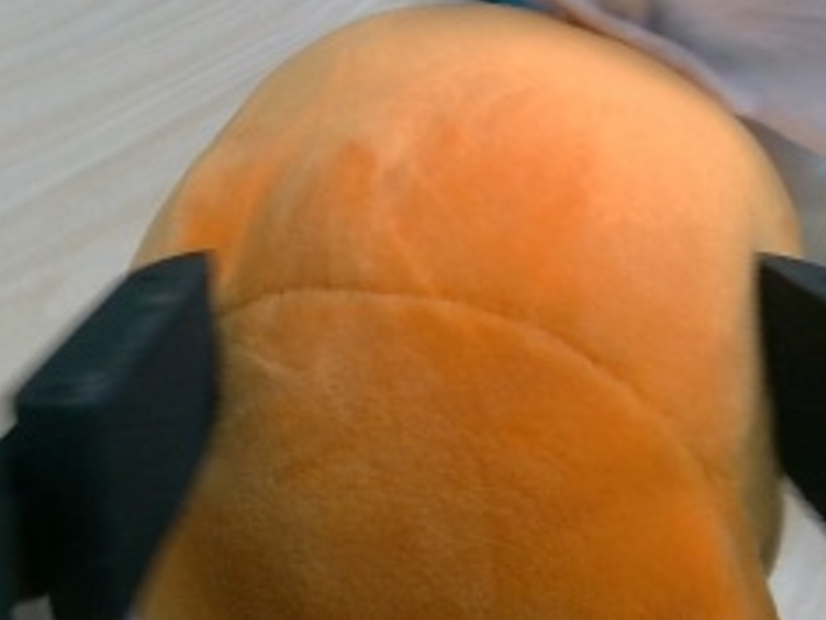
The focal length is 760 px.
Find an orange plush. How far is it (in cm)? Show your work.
Pixel: (481, 204)
Edge pixels: (222, 338), (757, 338)
Size in pixels = 757 - 222 = 535 px
Actual size ≈ 6.2 cm
Distance from the camera = focal length · actual size / size in pixels = 760 · 6.2 / 535 = 8.8 cm
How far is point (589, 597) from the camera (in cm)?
7.5
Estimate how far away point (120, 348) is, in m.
0.07
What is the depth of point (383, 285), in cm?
8.2
